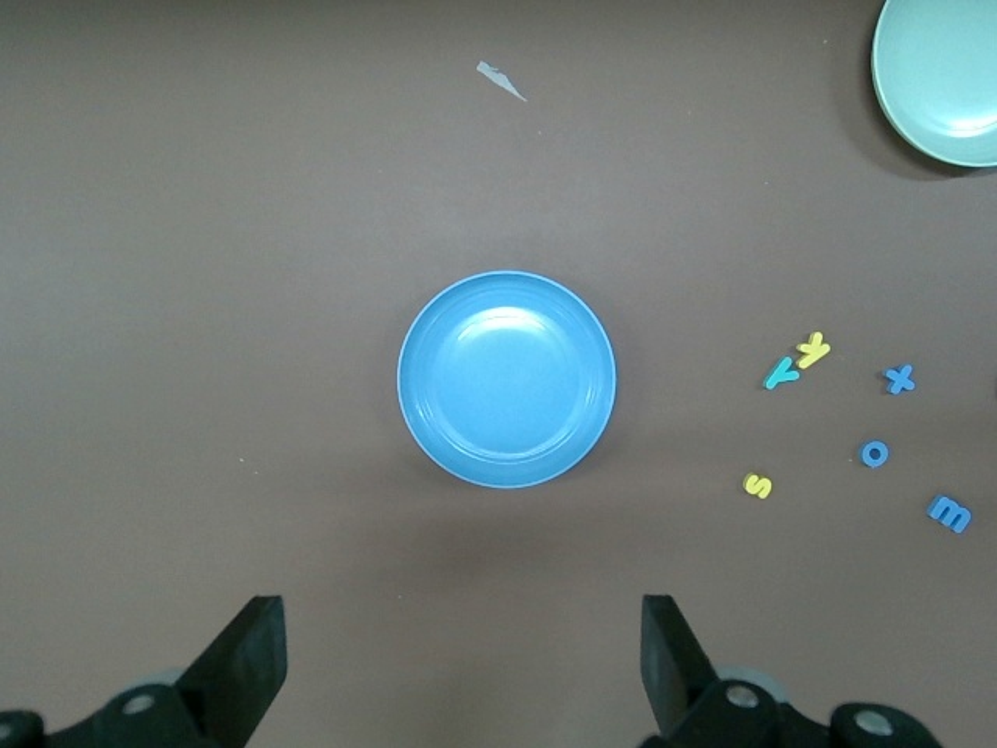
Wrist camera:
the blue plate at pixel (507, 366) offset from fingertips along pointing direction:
0.405 metres
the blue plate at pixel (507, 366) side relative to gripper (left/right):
right
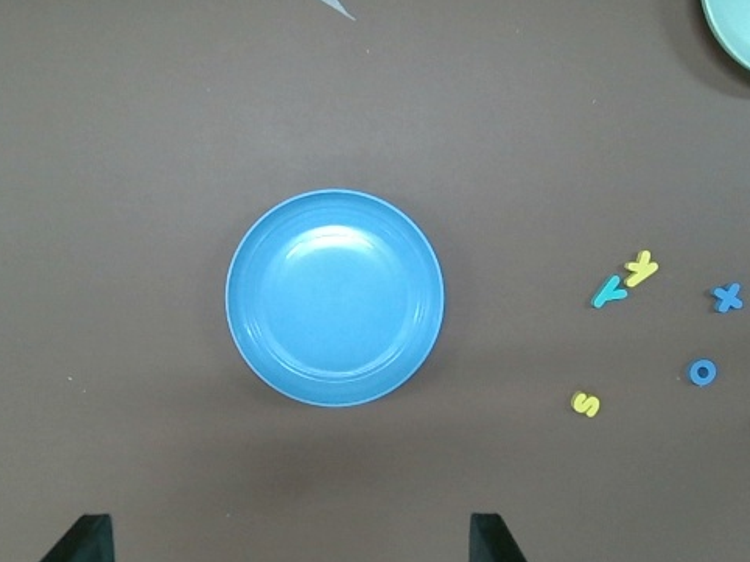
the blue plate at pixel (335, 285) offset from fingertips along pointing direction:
0.405 metres
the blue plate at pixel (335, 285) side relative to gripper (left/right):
right
